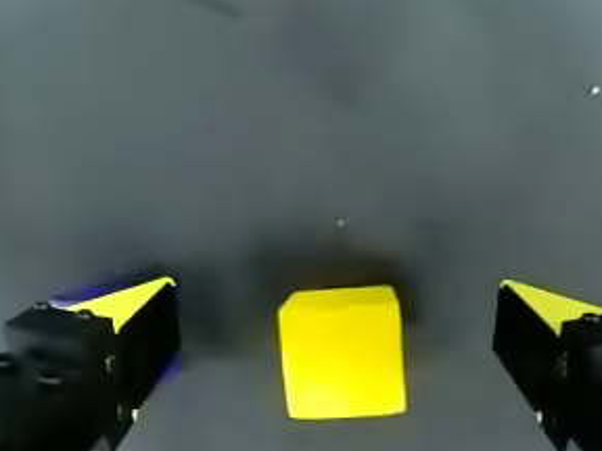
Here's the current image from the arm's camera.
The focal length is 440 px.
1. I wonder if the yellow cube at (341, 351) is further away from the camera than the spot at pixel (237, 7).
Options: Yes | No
No
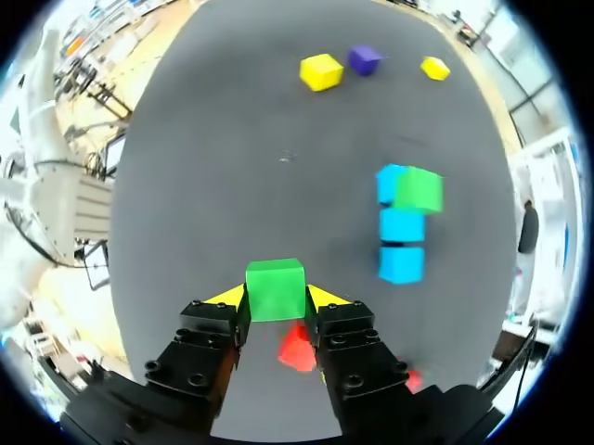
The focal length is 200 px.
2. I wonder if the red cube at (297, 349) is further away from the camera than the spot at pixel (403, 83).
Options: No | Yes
No
